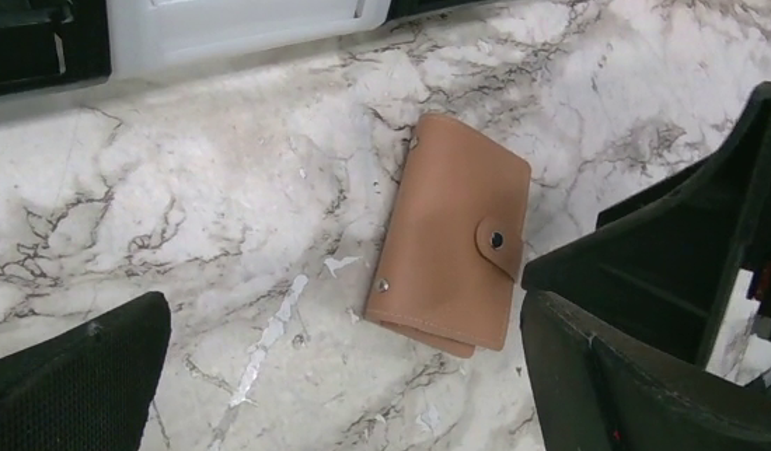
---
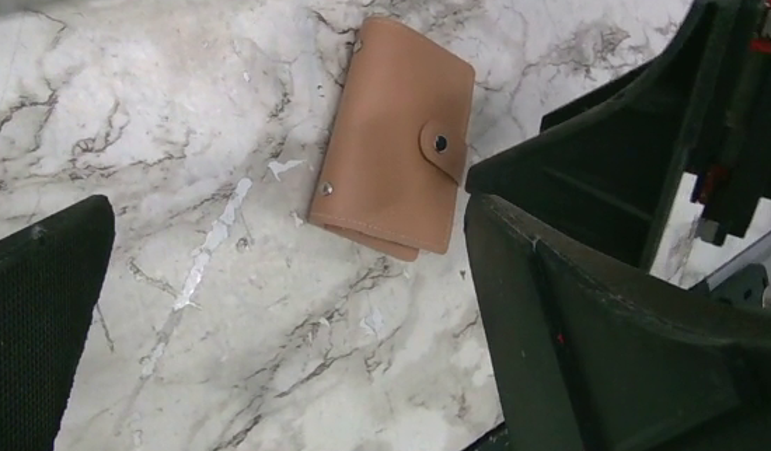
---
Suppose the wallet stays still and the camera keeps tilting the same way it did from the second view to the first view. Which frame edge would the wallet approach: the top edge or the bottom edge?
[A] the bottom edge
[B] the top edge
[A]
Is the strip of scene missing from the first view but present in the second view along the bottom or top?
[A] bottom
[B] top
[A]
